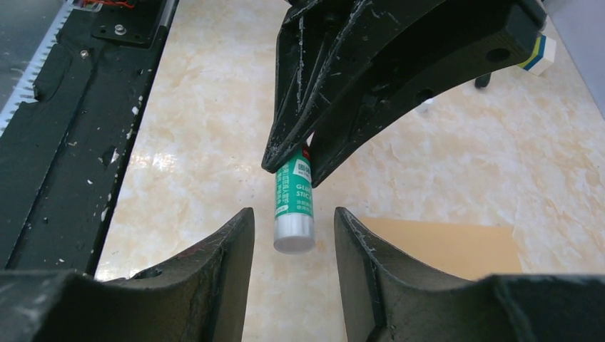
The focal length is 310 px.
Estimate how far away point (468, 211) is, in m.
0.38
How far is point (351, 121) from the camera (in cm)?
15.4
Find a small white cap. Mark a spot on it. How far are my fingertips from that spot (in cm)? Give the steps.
Where the fingertips would meet: pixel (294, 215), depth ≈ 14.9 cm
Small white cap: pixel (295, 226), depth ≈ 13.7 cm
Ahead = object depth - fingertip depth = 13.7 - 14.9 = -1.2 cm
Right of the fingertips ≈ 0.1 cm
Down from the fingertips ≈ 0.3 cm
Straight-line distance = √(ahead² + right² + down²) = √((-1.2)² + 0.1² + 0.3²) = 1.2 cm
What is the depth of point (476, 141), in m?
0.43
